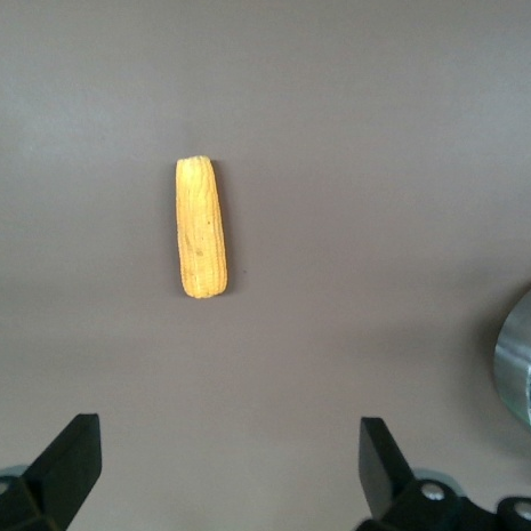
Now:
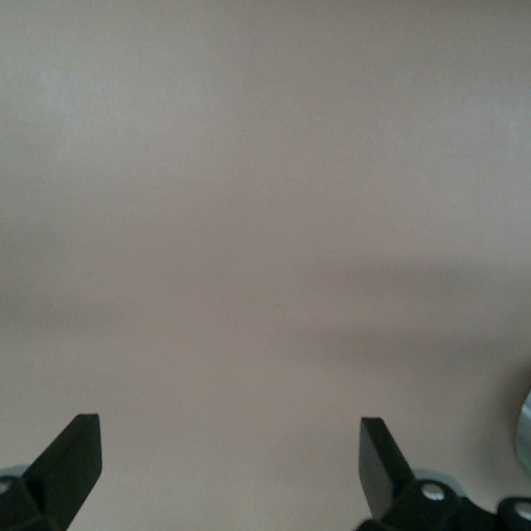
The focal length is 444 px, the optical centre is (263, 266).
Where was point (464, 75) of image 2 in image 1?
[389, 28]
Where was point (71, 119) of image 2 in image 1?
[31, 119]
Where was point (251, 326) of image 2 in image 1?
[221, 294]
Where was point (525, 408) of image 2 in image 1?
[497, 346]
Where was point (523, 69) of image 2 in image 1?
[446, 14]
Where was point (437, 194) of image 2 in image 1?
[381, 145]
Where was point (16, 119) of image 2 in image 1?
out of view
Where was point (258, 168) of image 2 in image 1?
[207, 142]
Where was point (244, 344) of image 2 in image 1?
[217, 312]
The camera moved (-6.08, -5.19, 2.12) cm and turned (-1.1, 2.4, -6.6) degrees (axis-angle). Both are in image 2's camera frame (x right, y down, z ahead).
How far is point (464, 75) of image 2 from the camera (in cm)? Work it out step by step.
In image 1: (389, 28)
Lens distortion: small
Corrected for the turn = (389, 28) rotated by (1.1, -2.4, 6.6) degrees = (397, 35)
Disparity in x = 397 - 464 = -67 px
Pixels from centre = 397 - 263 = 134 px
Depth = (focal length × move right - pixels from centre × move ahead) / disparity = (444 × (-6.08) - 134 × 2.12) / (-67) = (-2699.52 - 284.08) / (-67) = -2983.6 / (-67) = 44.5 cm
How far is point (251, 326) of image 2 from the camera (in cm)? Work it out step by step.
In image 1: (221, 294)
Lens distortion: small
Corrected for the turn = (221, 294) rotated by (1.1, -2.4, 6.6) degrees = (200, 279)
Disparity in x = 200 - 251 = -51 px
Pixels from centre = 200 - 263 = -63 px
Depth = (focal length × move right - pixels from centre × move ahead) / disparity = (444 × (-6.08) - (-63) × 2.12) / (-51) = (-2699.52 - (-133.56)) / (-51) = -2565.96 / (-51) = 50.3 cm
